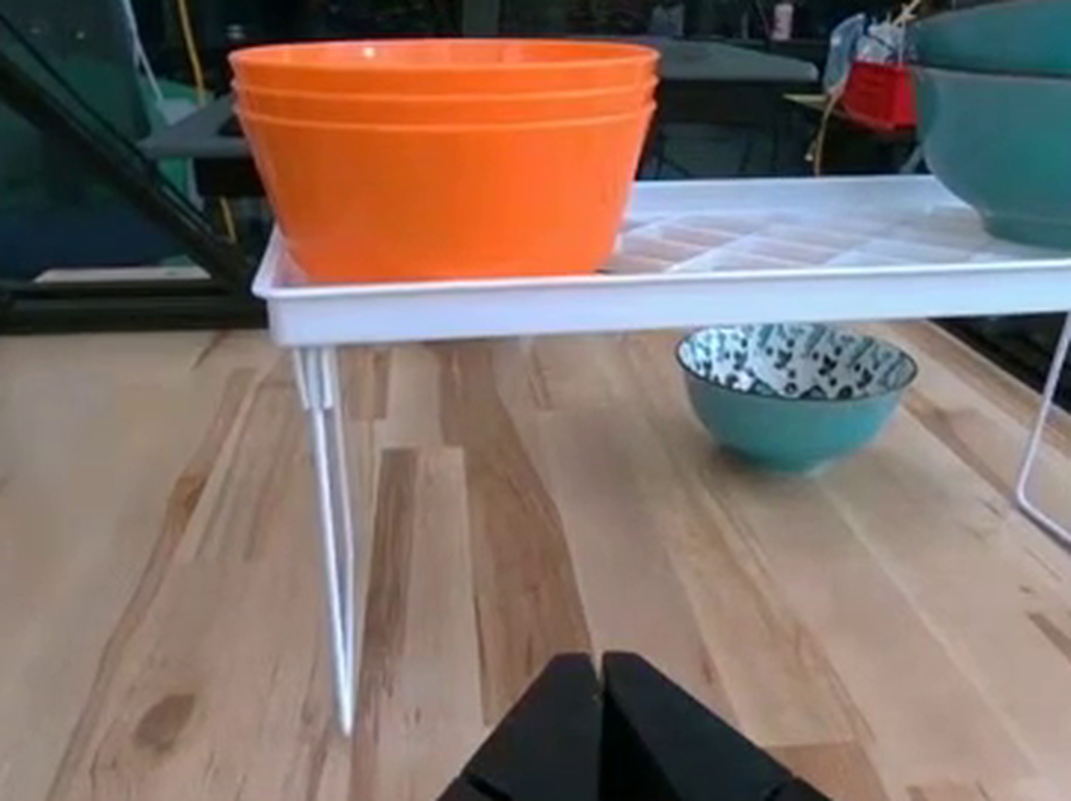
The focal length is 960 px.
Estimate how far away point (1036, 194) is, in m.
0.297
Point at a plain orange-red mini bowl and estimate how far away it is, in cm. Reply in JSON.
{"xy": [609, 99], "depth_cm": 25.8}
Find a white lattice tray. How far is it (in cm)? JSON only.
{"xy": [716, 232], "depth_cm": 34.7}
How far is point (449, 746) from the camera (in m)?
0.323
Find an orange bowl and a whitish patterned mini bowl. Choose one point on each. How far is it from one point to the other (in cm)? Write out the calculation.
Orange bowl: at (407, 200), depth ≈ 25.7 cm
Whitish patterned mini bowl: at (763, 366), depth ≈ 52.1 cm
Gap in the image plane ≈ 16.4 cm
Depth gap = 52.1 - 25.7 = 26.4 cm
Distance = sqrt(gap in the image plane^2 + depth gap^2) = sqrt(16.4^2 + 26.4^2) = 31.1 cm
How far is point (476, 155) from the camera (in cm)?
24.6
